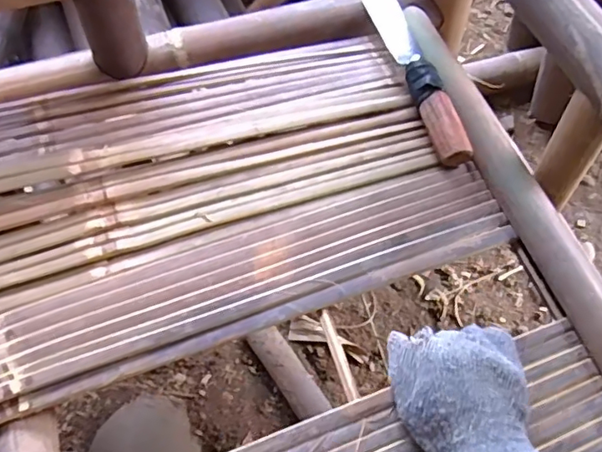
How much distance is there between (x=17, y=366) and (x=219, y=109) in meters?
0.32

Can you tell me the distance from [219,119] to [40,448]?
0.35 meters

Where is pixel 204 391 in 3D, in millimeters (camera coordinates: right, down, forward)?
(-132, 229, 796)

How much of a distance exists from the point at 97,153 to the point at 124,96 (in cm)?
8.9

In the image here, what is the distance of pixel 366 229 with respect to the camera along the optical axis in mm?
550

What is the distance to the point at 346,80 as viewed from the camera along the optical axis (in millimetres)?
662

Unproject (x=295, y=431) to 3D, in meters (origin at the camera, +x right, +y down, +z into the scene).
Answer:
(-0.004, 0.162, 0.447)

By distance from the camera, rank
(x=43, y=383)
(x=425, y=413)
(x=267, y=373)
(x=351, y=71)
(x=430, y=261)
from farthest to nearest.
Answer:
(x=267, y=373)
(x=351, y=71)
(x=430, y=261)
(x=43, y=383)
(x=425, y=413)

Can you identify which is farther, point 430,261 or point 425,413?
point 430,261

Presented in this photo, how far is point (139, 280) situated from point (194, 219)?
0.251ft

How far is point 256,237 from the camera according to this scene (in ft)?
1.78

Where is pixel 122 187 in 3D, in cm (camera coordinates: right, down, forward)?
(-17.4, -3.8, 56.5)

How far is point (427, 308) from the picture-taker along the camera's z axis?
843mm

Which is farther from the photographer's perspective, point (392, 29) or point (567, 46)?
point (392, 29)

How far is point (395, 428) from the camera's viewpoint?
45.2 centimetres

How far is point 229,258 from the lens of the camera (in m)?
0.53

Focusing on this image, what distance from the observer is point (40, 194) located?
1.844 ft

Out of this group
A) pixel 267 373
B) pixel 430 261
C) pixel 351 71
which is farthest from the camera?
pixel 267 373

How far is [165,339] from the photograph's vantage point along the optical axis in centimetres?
48.5

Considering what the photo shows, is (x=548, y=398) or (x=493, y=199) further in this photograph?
(x=493, y=199)

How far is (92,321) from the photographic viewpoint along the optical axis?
1.639ft

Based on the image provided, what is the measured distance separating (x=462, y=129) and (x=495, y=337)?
0.23 m

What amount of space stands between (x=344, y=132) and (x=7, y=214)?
344 mm
